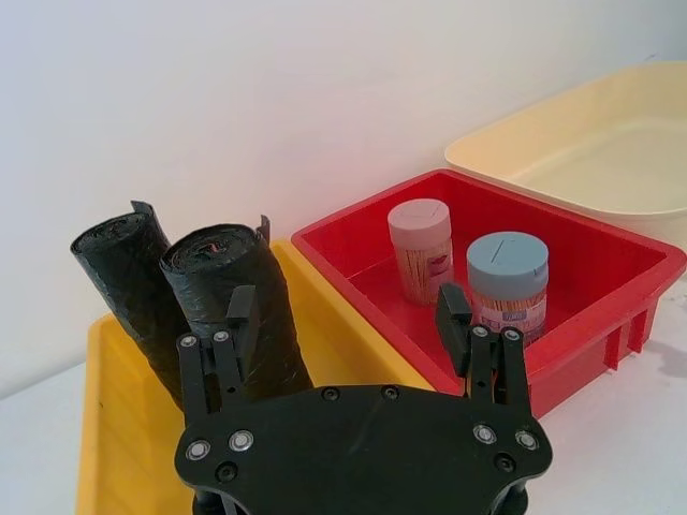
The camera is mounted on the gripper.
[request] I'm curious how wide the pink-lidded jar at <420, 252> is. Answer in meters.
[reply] 0.047 m.
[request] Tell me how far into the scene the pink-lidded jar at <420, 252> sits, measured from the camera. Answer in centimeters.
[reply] 33.8 cm.
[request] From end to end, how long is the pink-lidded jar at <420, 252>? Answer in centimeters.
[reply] 9.0 cm.
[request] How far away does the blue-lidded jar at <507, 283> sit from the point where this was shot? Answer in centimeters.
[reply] 25.7 cm.
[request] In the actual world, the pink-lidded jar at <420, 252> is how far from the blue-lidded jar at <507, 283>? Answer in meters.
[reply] 0.092 m.
